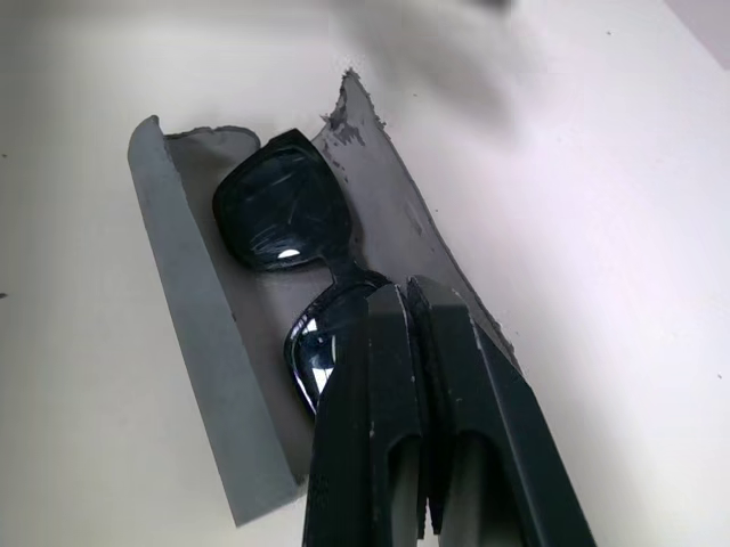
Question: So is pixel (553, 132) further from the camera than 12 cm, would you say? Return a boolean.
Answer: true

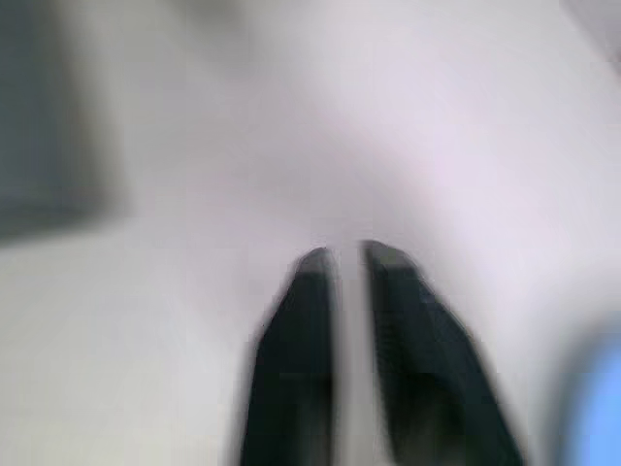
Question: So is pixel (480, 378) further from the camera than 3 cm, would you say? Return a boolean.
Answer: true

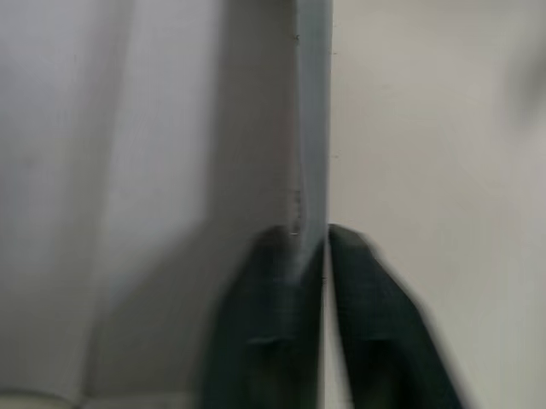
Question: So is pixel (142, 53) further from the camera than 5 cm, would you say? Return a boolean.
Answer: true

